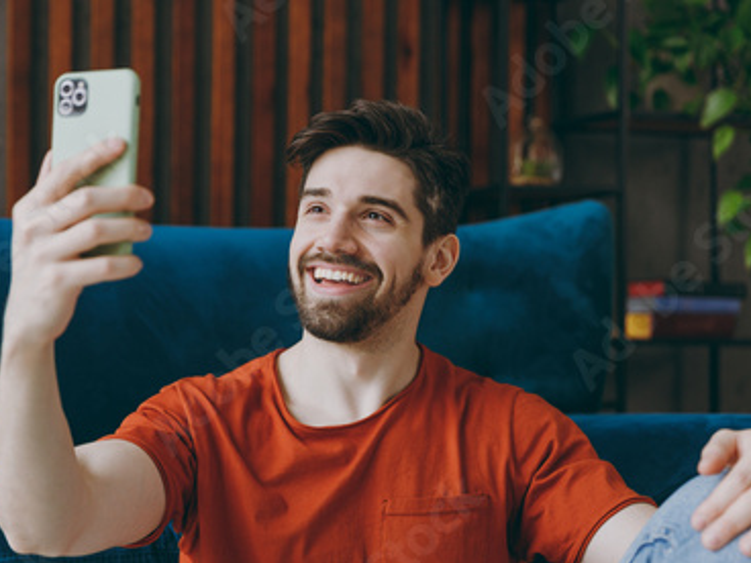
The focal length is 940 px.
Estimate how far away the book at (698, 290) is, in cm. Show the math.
Endpoints: (627, 288), (746, 290)
True size ≈ 38.2 cm
Apparent size = √((746 − 627)² + (290 − 288)²) = 119 px
Distance = focal length × true size / apparent size = 940 × 38.2 / 119 = 301.7 cm
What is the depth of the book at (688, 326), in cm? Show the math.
Endpoints: (624, 326), (736, 326)
True size ≈ 36.0 cm
Apparent size = 736 − 624 = 112 px
Distance = focal length × true size / apparent size = 940 × 36.0 / 112 = 302.1 cm
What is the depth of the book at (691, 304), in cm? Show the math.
Endpoints: (627, 303), (741, 303)
True size ≈ 36.6 cm
Apparent size = 741 − 627 = 114 px
Distance = focal length × true size / apparent size = 940 × 36.6 / 114 = 301.8 cm
